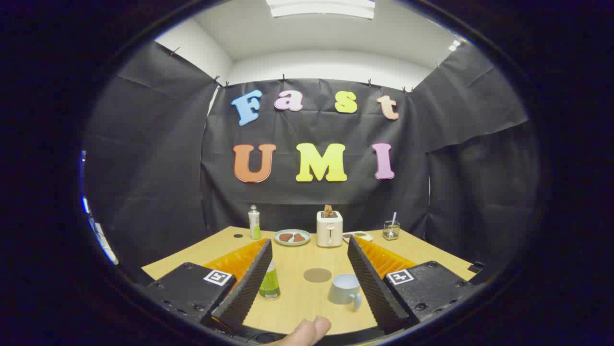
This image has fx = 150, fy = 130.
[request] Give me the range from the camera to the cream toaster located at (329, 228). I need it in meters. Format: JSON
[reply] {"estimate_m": 0.663}
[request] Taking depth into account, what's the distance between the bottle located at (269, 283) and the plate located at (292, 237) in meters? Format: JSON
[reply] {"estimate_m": 0.525}
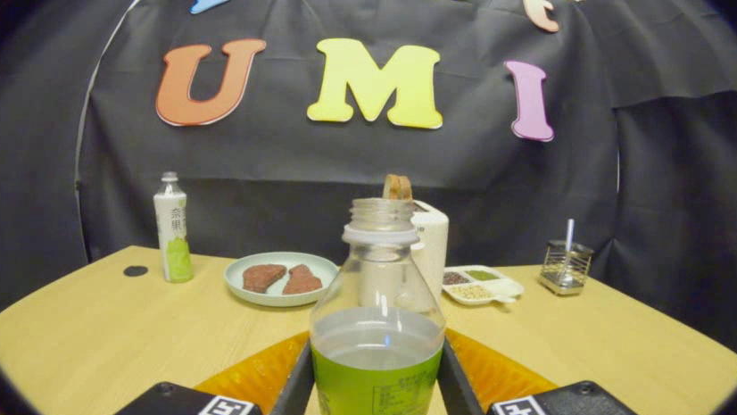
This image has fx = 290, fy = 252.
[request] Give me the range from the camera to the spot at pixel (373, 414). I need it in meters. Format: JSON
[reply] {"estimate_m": 0.092}
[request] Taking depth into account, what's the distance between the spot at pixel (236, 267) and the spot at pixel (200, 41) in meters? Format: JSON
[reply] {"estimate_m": 0.747}
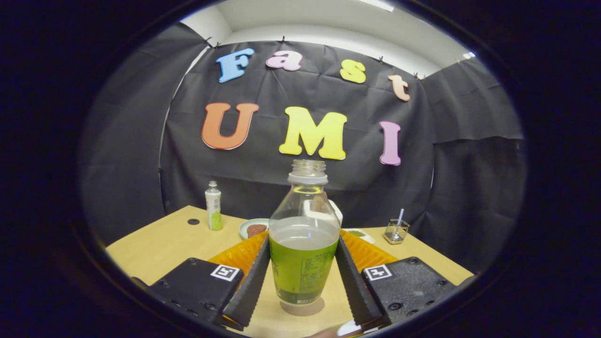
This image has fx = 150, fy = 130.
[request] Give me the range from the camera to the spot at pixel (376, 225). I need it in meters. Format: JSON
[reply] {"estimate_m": 0.787}
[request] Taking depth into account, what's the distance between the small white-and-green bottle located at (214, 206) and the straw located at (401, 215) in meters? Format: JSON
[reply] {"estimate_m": 0.766}
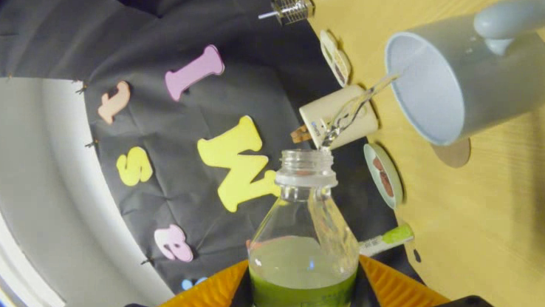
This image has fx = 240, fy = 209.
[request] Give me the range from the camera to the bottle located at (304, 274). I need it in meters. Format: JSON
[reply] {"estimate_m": 0.092}
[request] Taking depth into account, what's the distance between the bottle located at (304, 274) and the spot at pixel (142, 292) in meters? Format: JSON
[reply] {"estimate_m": 2.147}
